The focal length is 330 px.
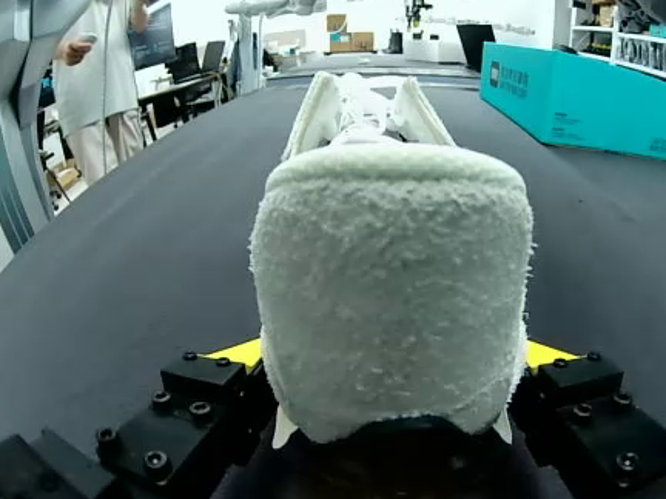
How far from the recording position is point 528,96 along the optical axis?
0.397 meters

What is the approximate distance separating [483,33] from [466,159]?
1482 mm

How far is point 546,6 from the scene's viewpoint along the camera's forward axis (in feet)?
9.129

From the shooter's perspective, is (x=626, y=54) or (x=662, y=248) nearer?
(x=662, y=248)

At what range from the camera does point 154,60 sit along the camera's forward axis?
1638 millimetres

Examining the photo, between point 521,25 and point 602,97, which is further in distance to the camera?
point 521,25

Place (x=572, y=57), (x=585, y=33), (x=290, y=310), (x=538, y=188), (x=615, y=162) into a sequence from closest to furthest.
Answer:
(x=290, y=310)
(x=538, y=188)
(x=572, y=57)
(x=615, y=162)
(x=585, y=33)

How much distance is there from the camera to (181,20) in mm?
3267

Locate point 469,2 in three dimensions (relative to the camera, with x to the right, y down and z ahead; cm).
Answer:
(164.9, -326.1, 306.1)

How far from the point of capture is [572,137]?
355mm

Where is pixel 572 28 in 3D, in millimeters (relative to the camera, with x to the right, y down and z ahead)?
(3182, -3067, 2760)

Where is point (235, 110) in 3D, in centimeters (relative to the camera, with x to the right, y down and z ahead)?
(-23.3, -30.6, 66.5)

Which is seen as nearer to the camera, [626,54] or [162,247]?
[162,247]

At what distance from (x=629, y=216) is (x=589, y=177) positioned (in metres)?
0.088

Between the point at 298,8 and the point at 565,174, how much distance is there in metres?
1.787

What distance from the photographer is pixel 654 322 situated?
11.9cm

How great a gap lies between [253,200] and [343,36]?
4.299m

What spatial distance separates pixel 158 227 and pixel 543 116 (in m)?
0.493

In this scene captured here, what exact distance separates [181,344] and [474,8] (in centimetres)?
472.7

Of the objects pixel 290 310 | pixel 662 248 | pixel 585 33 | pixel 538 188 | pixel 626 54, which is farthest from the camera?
pixel 585 33

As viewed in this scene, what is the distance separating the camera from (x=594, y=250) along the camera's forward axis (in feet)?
0.598

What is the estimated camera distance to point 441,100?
2.005 ft

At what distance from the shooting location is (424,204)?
52 mm
